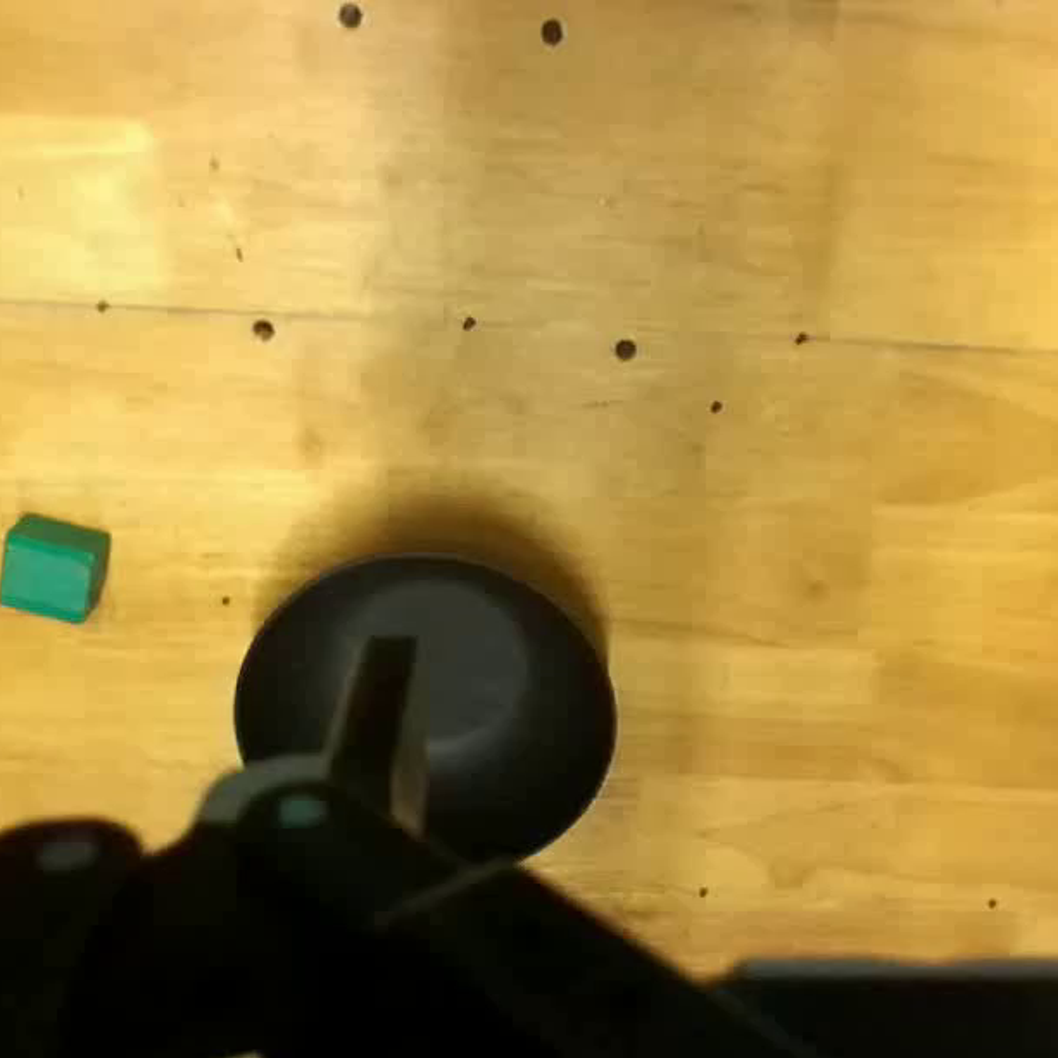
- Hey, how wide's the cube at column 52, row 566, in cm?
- 3.8 centimetres
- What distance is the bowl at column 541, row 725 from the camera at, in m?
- 0.509 metres
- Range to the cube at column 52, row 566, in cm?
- 47.4 centimetres
